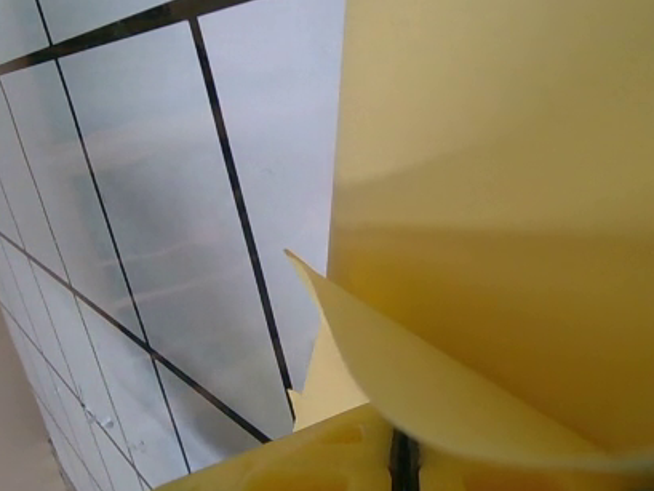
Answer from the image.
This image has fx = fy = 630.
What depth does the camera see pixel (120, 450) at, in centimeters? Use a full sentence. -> The distance between the lens and pixel (120, 450) is 35.8 cm.
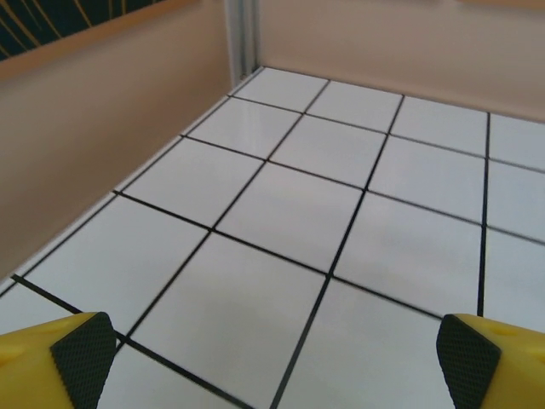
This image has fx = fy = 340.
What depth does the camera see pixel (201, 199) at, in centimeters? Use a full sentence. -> The distance between the lens and pixel (201, 199) is 29.8 cm.
